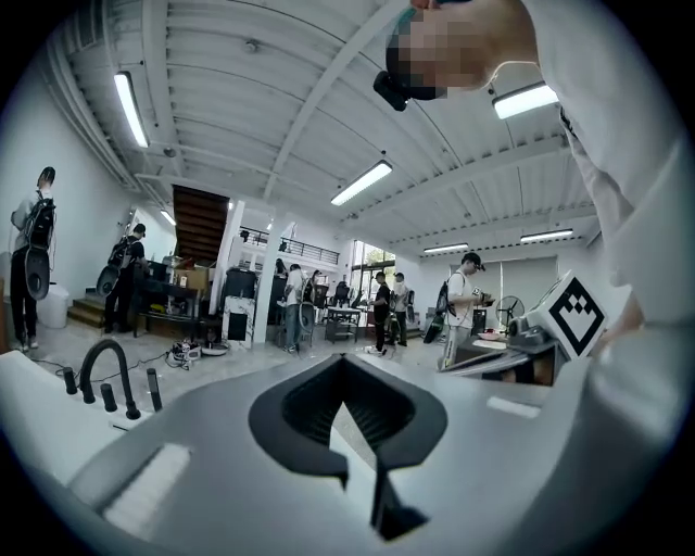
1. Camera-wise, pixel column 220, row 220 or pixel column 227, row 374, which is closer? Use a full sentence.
In the comparison between pixel column 220, row 220 and pixel column 227, row 374, the closer to the camera is pixel column 227, row 374.
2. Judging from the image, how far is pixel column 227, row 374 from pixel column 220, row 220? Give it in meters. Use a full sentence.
As the crow flies, pixel column 227, row 374 to pixel column 220, row 220 is 3.28 m.
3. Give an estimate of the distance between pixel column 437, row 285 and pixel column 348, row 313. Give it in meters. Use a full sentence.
The segment joining pixel column 437, row 285 and pixel column 348, row 313 has a length of 3.32 m.
